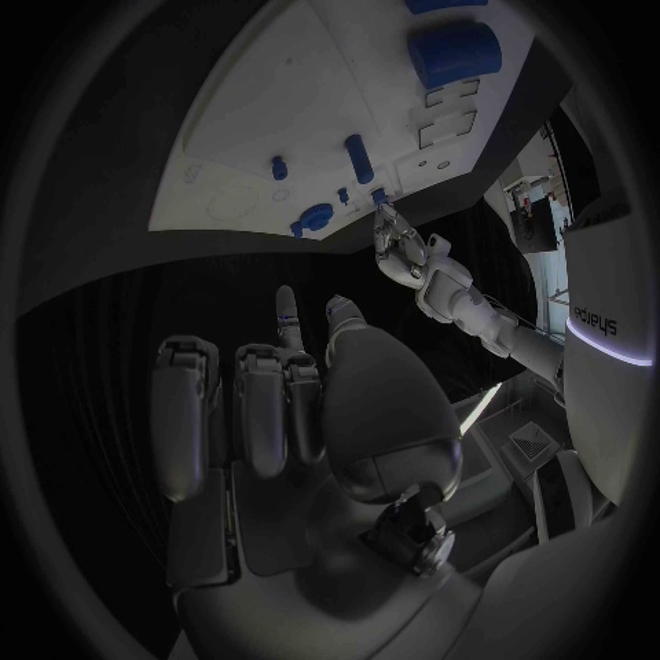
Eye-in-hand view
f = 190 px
How much distance separates the camera from the point at [333, 245]? Report lengths in cm. Leave out the unit. Answer: 61.0
Depth reading at the point at [329, 135]? Report lengths in cm. Leave out the unit. Answer: 12.5
How far does the point at [426, 341] sit from the point at [367, 215]? Report lengths in cm. Leave out the unit. Answer: 88.8
How far does the camera sit from the point at [385, 149]? Report lengths in cm. Leave out the unit. Answer: 17.9
I'm wondering how far the point at [385, 149] is from the point at [341, 145]. Report lengths in cm. Leave out the unit. Answer: 7.9
The point at [426, 341] and the point at [341, 145]: which is further from the camera? Answer: point at [426, 341]
Can you tell me which is farther away, the point at [407, 138] or the point at [367, 215]? Answer: point at [367, 215]
Using depth, how far is the point at [333, 245] from the point at [407, 138]? Report lengths in cm. Leave out the unit. Answer: 45.6
